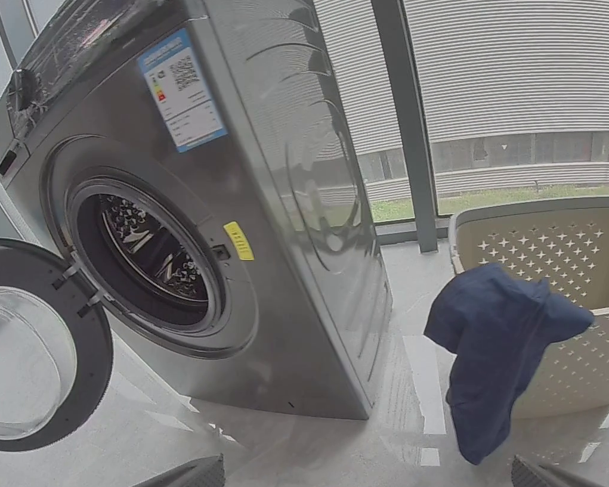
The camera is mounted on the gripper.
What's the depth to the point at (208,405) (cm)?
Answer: Close to 79.0 centimeters.
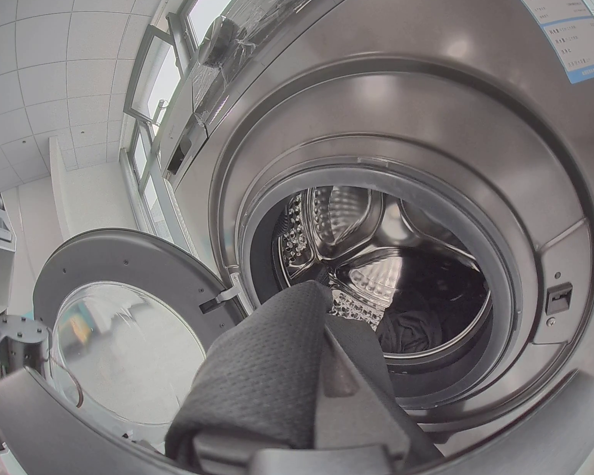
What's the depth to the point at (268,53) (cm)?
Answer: Close to 12.5 centimeters.
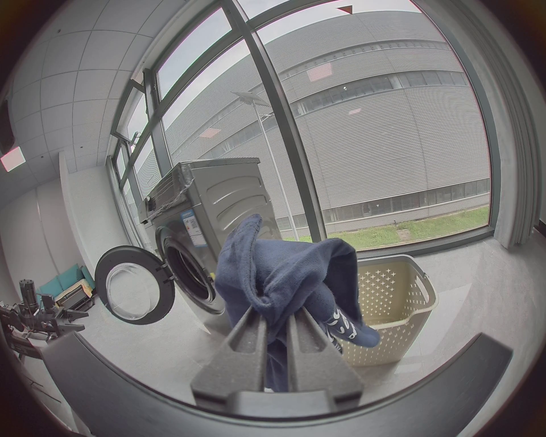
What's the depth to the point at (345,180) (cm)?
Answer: Close to 84.1 centimeters.
